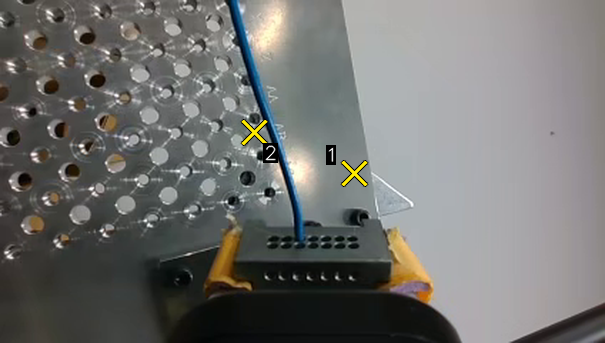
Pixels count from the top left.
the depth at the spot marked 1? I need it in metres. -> 0.245 meters.
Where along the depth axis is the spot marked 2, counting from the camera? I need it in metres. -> 0.226 meters.
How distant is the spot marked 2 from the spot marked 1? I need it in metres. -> 0.062 meters.
